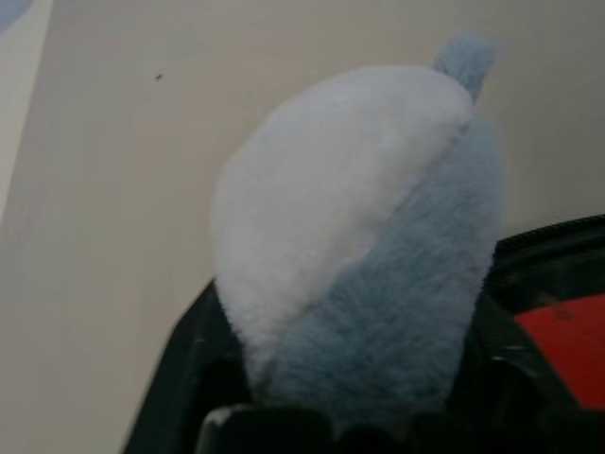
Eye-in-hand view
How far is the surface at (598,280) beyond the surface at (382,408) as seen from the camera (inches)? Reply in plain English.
The surface at (598,280) is 1.8 inches farther back.
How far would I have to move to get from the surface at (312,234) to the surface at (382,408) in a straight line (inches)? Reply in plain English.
The distance is about 1.1 inches.
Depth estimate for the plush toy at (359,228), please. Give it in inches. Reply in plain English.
The camera is 2.3 inches from the plush toy at (359,228).
